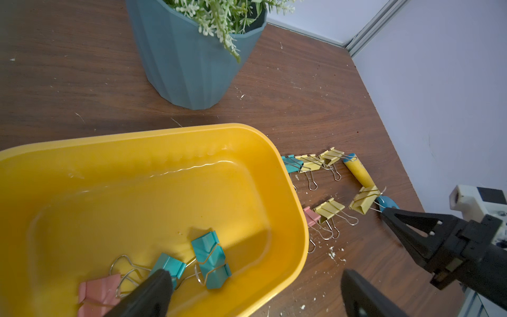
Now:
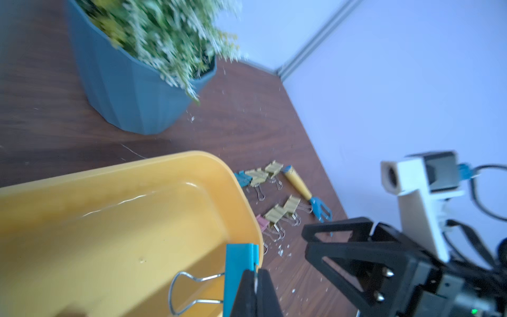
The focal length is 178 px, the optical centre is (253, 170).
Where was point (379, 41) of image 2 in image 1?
out of view
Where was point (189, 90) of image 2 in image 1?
[227, 42]
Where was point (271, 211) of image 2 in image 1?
[324, 204]
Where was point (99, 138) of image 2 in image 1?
[153, 111]
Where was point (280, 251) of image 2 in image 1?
[332, 253]
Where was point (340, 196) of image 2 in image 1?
[423, 201]
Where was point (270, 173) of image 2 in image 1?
[326, 159]
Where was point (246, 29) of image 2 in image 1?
out of view
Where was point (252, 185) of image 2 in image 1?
[302, 171]
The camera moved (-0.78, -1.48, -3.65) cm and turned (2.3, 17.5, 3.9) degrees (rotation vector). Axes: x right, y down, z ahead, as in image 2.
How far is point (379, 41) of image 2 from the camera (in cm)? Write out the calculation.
In image 1: out of view, so can't triangulate
Depth ≈ 49.7 cm
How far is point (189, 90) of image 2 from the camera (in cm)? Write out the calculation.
In image 1: (227, 42)
Lens distortion: small, but non-square pixels can throw off triangulation
Depth ≈ 16.9 cm
